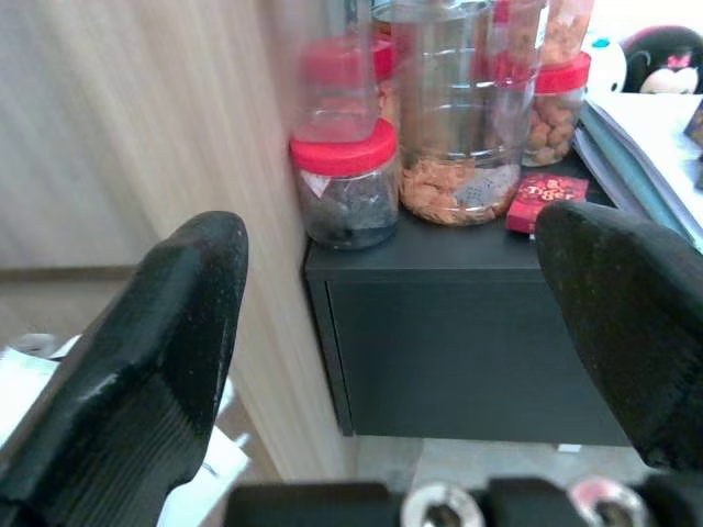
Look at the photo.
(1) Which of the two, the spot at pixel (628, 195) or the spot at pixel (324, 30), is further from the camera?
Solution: Farther: the spot at pixel (628, 195)
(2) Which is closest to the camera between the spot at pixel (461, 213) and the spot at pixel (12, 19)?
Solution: Pretty sure it's the spot at pixel (12, 19).
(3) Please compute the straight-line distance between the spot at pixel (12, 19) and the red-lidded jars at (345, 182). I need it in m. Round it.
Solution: Roughly 0.25 m in a straight line.
